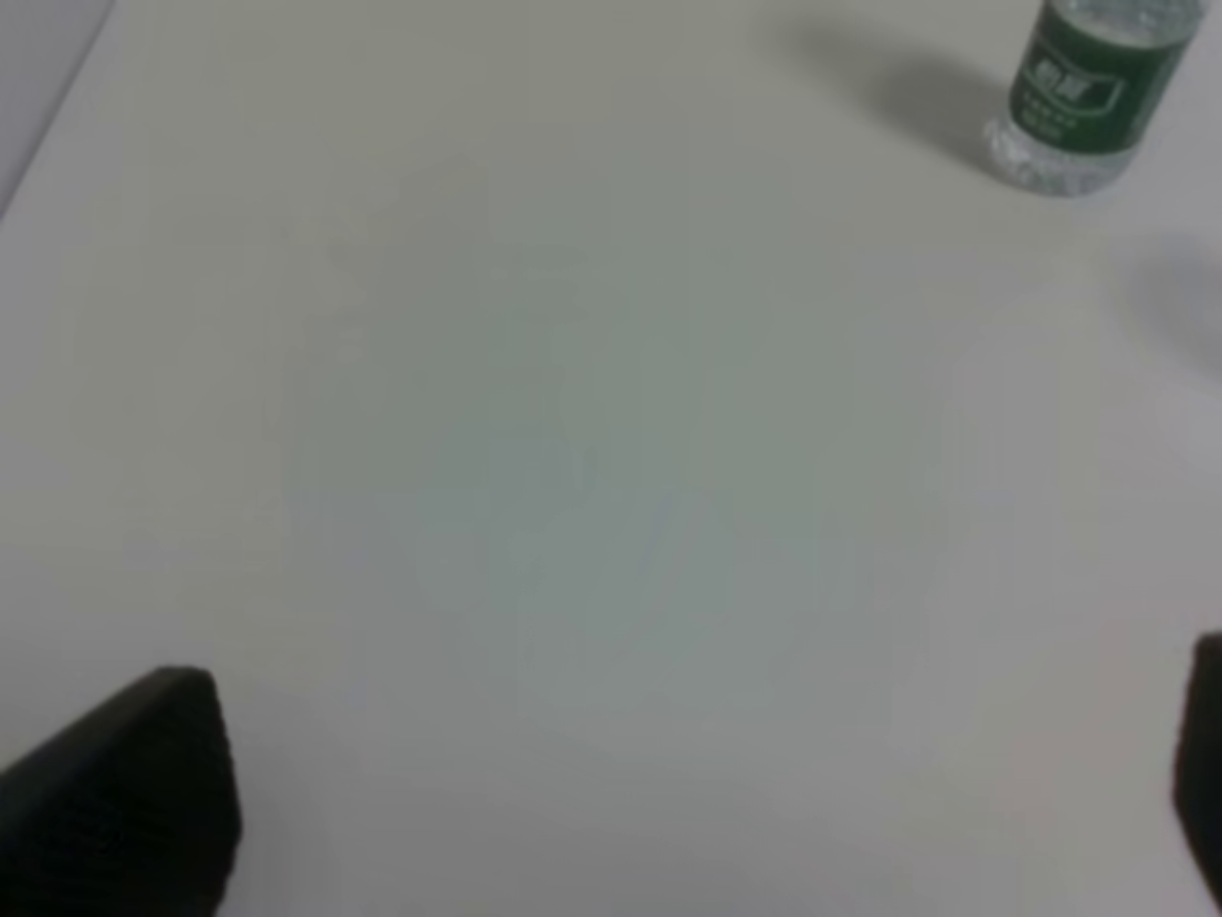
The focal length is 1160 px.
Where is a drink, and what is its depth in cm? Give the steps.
Location: (1051, 170)
Opposite edges: (1023, 53), (1153, 113)
Size in pixels = sqrt((1153 - 1023)^2 + (113 - 53)^2) = 143 px
Physical size: about 5.1 cm
Depth = focal length * physical size / size in pixels = 1160 * 5.1 / 143 = 41.4 cm
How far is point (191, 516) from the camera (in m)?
0.386
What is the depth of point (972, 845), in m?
0.326
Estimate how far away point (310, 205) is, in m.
0.462
